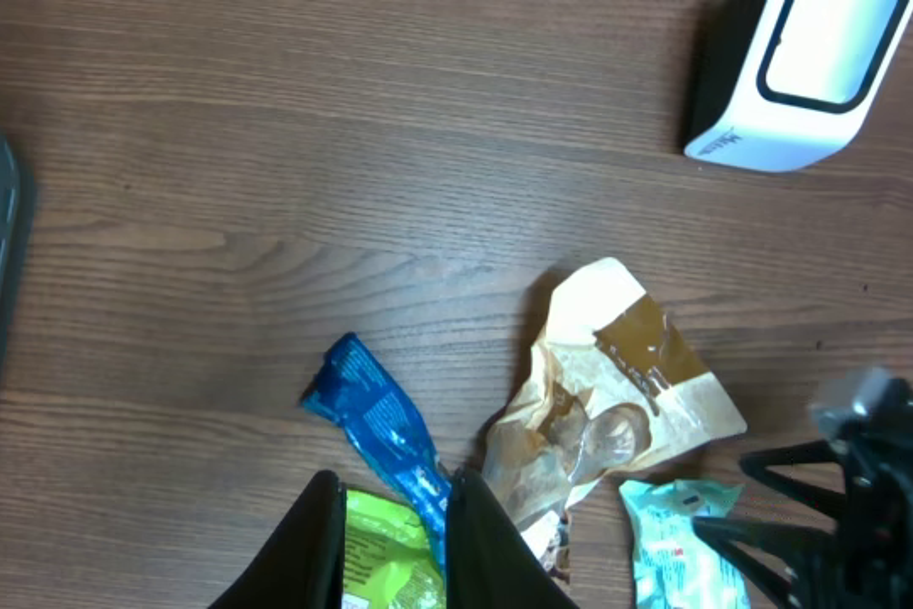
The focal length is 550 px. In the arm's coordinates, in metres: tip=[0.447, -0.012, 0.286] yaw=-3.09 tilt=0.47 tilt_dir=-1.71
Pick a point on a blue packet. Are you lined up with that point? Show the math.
Blue packet: at (357, 398)
Going straight down, the gripper lands at: (347, 358)
Error right in the picture ≈ 0.007 m
Error up in the picture ≈ -0.025 m
Picture right, in the arm's axes = (cos(yaw), sin(yaw)) = (cos(-3.09), sin(-3.09)) = (-0.999, -0.052)
Picture up, in the arm's axes = (-sin(yaw), cos(yaw)) = (0.052, -0.999)
Move = error right × picture right + error up × picture up = 0.007 × (-0.999, -0.052) + (-0.025) × (0.052, -0.999) = (-0.008, 0.025) m
Target = tip + move = (0.447, -0.012) + (-0.008, 0.025) = (0.439, 0.013) m
Length of the move = √((-0.008)² + 0.025²) = 0.026 m
Lined up (within 0.02 m)? 0.026 ≥ 0.02, so no
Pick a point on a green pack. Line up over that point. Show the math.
Green pack: at (391, 572)
Going straight down, the gripper lands at: (347, 358)
Error right in the picture ≈ 0.028 m
Error up in the picture ≈ -0.136 m
Picture right, in the arm's axes = (cos(yaw), sin(yaw)) = (cos(-3.09), sin(-3.09)) = (-0.999, -0.052)
Picture up, in the arm's axes = (-sin(yaw), cos(yaw)) = (0.052, -0.999)
Move = error right × picture right + error up × picture up = 0.028 × (-0.999, -0.052) + (-0.136) × (0.052, -0.999) = (-0.035, 0.134) m
Target = tip + move = (0.447, -0.012) + (-0.035, 0.134) = (0.412, 0.122) m
Length of the move = √((-0.035)² + 0.134²) = 0.138 m
Already lined up (within 0.02 m)? 0.138 ≥ 0.02, so no
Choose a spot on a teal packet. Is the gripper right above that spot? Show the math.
Teal packet: at (683, 577)
Going straight down, the gripper lands at: (347, 358)
Error right in the picture ≈ 0.237 m
Error up in the picture ≈ -0.155 m
Picture right, in the arm's axes = (cos(yaw), sin(yaw)) = (cos(-3.09), sin(-3.09)) = (-0.999, -0.052)
Picture up, in the arm's axes = (-sin(yaw), cos(yaw)) = (0.052, -0.999)
Move = error right × picture right + error up × picture up = 0.237 × (-0.999, -0.052) + (-0.155) × (0.052, -0.999) = (-0.245, 0.143) m
Target = tip + move = (0.447, -0.012) + (-0.245, 0.143) = (0.202, 0.131) m
Length of the move = √((-0.245)² + 0.143²) = 0.284 m
Lined up (within 0.02 m)? 0.284 ≥ 0.02, so no
